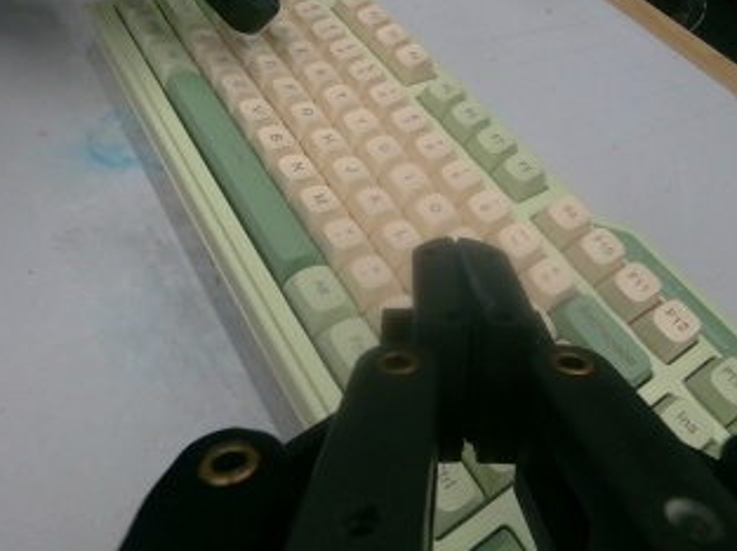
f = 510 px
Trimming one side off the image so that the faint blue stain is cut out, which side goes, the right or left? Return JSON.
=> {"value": "left"}
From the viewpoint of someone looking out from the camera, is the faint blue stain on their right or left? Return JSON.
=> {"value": "left"}
